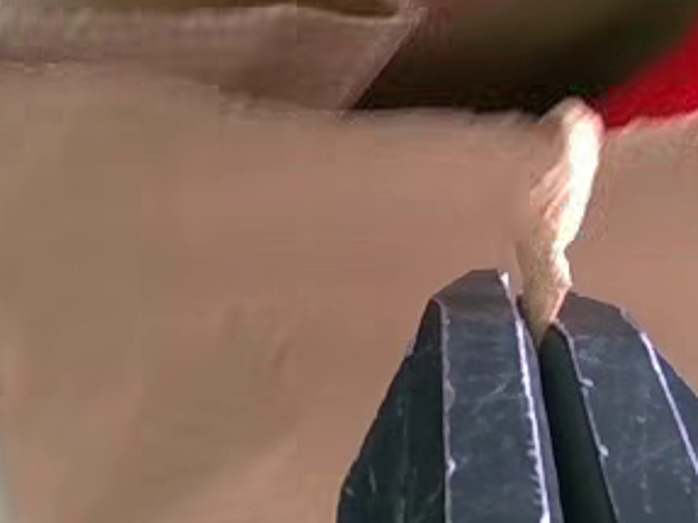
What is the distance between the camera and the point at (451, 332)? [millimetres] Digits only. 76
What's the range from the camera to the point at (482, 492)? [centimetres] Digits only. 6.2
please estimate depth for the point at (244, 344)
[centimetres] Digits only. 13.0
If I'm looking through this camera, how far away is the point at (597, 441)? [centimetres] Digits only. 6.6
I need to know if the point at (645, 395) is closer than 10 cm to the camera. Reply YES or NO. YES.
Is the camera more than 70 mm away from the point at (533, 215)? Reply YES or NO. YES.
